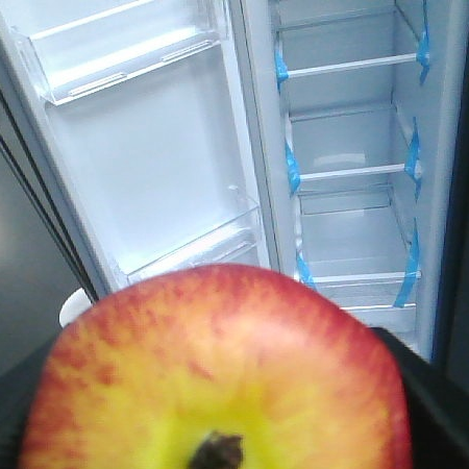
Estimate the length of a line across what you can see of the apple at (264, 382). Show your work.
Actual span ≈ 6.1 cm
Endpoints: (41, 382), (400, 382)
Span in pixels = 400 − 41 = 359 px
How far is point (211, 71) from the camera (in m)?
0.791
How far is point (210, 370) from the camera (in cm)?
7.9
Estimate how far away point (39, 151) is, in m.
0.716
